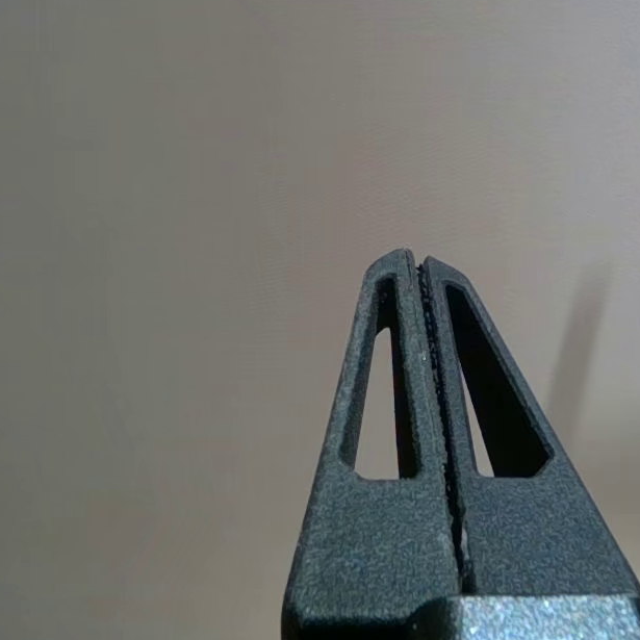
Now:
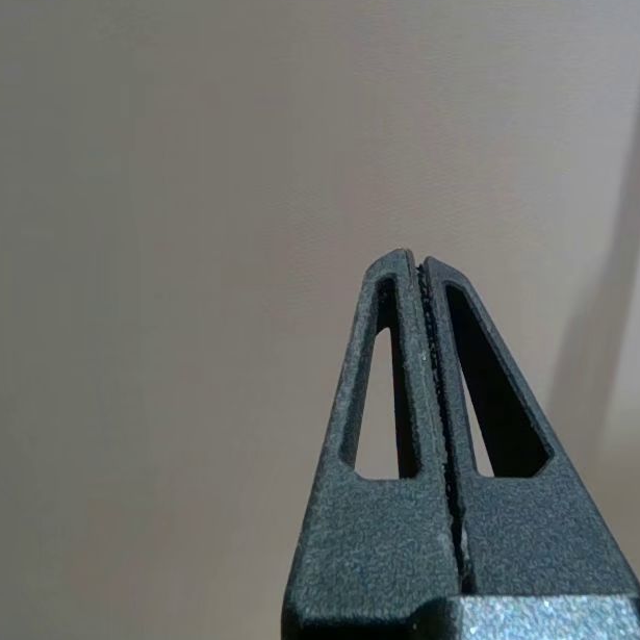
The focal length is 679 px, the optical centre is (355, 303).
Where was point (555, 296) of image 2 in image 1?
[553, 295]
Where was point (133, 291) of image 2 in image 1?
[132, 292]
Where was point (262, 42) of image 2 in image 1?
[260, 42]
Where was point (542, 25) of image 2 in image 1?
[540, 25]
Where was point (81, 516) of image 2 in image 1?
[81, 516]
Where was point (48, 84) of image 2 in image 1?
[45, 85]
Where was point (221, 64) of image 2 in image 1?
[218, 64]
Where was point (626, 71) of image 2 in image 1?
[625, 70]
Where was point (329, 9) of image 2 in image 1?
[326, 9]
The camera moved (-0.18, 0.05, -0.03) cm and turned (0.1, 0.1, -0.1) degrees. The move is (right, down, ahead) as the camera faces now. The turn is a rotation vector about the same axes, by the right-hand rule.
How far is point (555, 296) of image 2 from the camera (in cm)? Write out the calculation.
Same point in image 1: (553, 295)
Lens distortion: small
With the camera's turn undone = (553, 295) rotated by (-0.1, -0.1, 0.1) degrees = (552, 297)
Shift in x = 552 − 555 = -3 px, too small to triangulate
Estimated depth ≈ 54.1 cm
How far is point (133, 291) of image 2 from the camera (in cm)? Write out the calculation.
Same point in image 1: (132, 292)
Lens distortion: small
With the camera's turn undone = (132, 292) rotated by (-0.1, -0.1, 0.1) degrees = (131, 293)
Shift in x = 131 − 133 = -2 px, too small to triangulate
Estimated depth ≈ 51.5 cm
